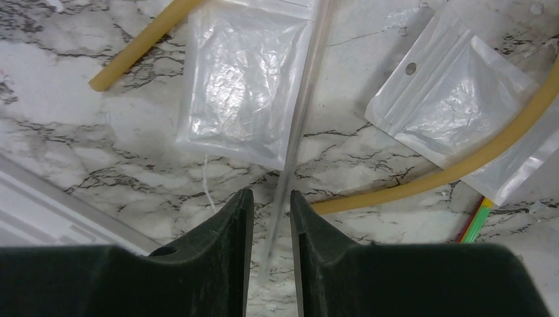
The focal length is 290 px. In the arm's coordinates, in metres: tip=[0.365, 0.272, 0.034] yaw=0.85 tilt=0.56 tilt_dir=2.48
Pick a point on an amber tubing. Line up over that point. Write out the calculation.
Amber tubing: at (529, 115)
Spot straight below the gripper: (273, 183)
Gap right in the picture ≈ 0.128 m
Gap up in the picture ≈ 0.039 m
Picture right, in the arm's axes = (cos(yaw), sin(yaw)) = (cos(0.85), sin(0.85)) = (0.660, 0.751)
Picture up, in the arm's axes = (-sin(yaw), cos(yaw)) = (-0.751, 0.660)
Move = gap right × picture right + gap up × picture up = 0.128 × (0.660, 0.751) + 0.039 × (-0.751, 0.660) = (0.055, 0.122) m
Goal = tip + move = (0.365, 0.272) + (0.055, 0.122) = (0.420, 0.394) m
Length of the move = √(0.055² + 0.122²) = 0.134 m
Already lined up (within 0.02 m)? 0.134 ≥ 0.02, so no
